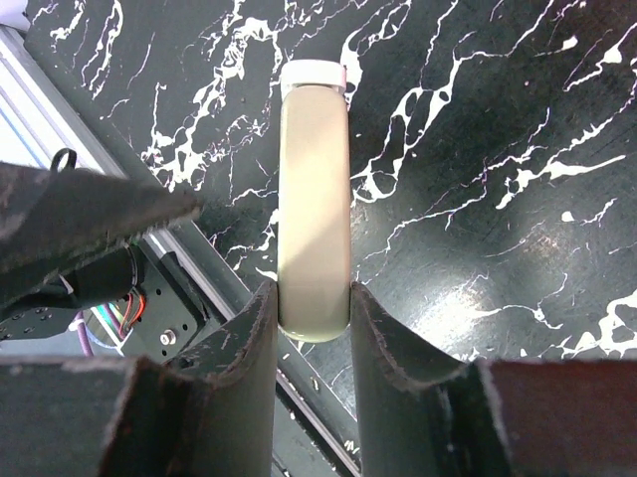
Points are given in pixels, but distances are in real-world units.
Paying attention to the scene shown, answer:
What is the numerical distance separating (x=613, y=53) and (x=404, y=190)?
0.125m

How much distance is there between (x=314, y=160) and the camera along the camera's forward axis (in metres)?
0.155

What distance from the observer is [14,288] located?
111 millimetres

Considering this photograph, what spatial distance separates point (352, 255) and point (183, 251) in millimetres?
165

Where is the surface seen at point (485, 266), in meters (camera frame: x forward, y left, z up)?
(0.233, -0.098, -0.014)

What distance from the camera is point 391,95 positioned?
243 mm

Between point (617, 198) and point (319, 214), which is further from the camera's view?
point (617, 198)

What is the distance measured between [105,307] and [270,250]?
0.209 metres

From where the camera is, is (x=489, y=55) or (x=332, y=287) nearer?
(x=332, y=287)

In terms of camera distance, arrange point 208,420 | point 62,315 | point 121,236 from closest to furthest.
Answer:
point 208,420, point 121,236, point 62,315

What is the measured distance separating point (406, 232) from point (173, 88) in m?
0.222

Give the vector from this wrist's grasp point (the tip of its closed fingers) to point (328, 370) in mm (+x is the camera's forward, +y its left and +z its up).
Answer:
(140, -7, -76)

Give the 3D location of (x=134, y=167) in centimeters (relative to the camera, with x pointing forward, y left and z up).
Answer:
(35.3, 17.1, 6.9)

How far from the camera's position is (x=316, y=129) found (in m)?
0.157

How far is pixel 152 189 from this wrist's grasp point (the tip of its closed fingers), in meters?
0.078

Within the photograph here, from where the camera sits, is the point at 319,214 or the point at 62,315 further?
the point at 62,315

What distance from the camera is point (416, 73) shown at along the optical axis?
235mm

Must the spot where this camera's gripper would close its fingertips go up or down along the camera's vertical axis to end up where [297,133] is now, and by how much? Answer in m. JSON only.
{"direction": "up", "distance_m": 0.063}

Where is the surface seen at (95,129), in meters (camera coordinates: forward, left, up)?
(0.372, 0.219, 0.109)

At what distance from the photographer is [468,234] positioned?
0.235 metres

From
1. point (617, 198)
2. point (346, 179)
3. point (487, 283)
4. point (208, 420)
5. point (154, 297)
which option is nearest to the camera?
point (208, 420)

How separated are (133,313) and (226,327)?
0.308 m

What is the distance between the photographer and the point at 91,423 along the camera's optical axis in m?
0.031

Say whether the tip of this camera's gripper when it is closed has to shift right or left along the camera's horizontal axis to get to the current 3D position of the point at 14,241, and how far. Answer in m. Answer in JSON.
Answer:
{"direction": "left", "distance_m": 0.086}

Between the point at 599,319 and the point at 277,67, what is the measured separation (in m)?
0.256

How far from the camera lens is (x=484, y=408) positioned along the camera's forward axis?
0.110 ft

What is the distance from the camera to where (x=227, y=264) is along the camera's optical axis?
1.042ft
